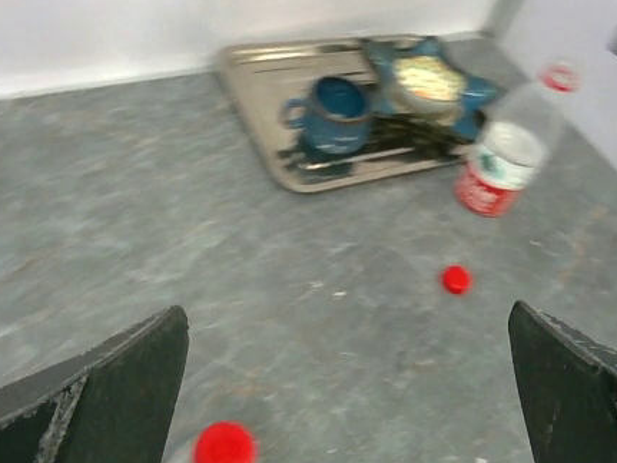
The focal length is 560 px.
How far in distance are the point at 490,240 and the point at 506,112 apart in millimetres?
171

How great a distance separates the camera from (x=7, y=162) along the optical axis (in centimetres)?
58.4

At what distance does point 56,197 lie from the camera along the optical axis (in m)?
0.569

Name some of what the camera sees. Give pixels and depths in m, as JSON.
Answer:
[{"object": "red cap", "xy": [225, 455], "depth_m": 0.280}]

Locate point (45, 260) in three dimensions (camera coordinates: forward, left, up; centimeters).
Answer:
(52.5, 23.7, -2.6)

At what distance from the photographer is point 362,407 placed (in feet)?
1.617

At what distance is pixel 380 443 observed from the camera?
47.6cm

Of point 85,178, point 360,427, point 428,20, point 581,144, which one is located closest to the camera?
point 360,427

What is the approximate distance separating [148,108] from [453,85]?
39.3 centimetres

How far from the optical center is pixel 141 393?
0.120 meters

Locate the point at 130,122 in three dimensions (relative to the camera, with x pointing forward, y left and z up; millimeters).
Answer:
(649, 198, 122)

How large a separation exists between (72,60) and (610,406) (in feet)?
2.292

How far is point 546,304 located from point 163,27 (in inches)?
21.74

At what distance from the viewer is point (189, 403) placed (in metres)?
0.469

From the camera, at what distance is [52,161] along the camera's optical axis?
0.594 metres

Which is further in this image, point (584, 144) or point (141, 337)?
point (584, 144)

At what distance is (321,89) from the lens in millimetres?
663

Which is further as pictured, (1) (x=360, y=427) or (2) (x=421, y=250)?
(2) (x=421, y=250)
